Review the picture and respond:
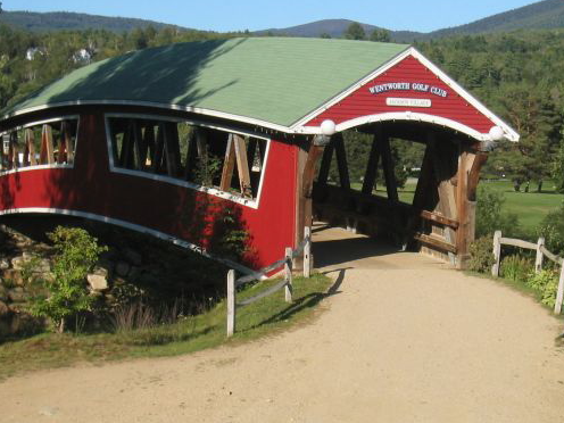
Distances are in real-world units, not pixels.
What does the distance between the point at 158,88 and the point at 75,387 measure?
10.9 metres

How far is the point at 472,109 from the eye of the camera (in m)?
18.3

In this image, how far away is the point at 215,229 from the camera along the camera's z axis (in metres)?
18.6

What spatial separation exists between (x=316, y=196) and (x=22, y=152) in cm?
931

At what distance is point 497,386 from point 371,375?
5.38ft

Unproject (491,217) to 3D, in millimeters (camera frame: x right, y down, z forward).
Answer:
(5911, 177, 25521)

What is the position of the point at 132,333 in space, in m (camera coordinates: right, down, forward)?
(-2.37, 1.94, 14.56)

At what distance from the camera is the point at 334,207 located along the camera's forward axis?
80.3 feet

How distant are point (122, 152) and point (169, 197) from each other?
3489 mm

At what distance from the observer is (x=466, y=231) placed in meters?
18.9

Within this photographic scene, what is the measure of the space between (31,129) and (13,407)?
16.7m

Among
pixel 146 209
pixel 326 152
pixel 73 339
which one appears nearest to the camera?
pixel 73 339

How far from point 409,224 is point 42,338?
32.2 ft

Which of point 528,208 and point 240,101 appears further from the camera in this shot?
point 528,208

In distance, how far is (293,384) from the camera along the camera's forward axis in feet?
37.9

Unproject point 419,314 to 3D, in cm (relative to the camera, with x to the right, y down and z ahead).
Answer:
(227, 171, 1508)

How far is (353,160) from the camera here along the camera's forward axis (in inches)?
1850

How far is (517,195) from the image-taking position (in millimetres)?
59002

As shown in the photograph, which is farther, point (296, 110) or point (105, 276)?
point (105, 276)

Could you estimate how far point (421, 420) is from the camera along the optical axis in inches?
413

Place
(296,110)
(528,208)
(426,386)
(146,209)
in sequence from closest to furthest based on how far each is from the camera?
(426,386) → (296,110) → (146,209) → (528,208)

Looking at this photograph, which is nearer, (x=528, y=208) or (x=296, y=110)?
(x=296, y=110)

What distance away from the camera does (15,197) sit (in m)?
27.0
